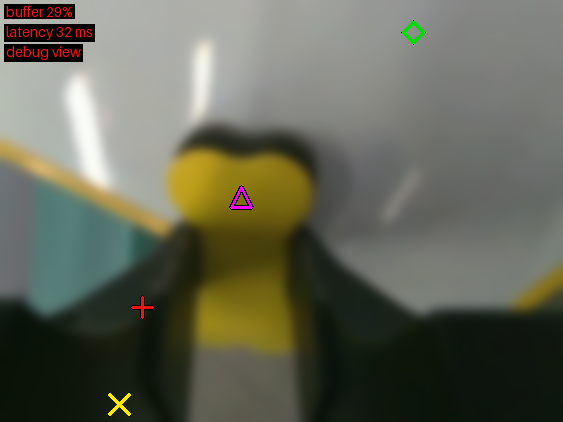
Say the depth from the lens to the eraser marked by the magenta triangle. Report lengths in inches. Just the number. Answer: 4.9
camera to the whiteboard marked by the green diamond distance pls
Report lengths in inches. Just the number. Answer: 4.7
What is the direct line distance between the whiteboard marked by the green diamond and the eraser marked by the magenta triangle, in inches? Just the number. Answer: 2.4
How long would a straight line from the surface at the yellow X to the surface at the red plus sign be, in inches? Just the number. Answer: 0.8
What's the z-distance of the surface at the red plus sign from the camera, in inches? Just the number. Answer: 3.1
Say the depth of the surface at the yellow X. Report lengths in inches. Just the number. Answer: 2.4
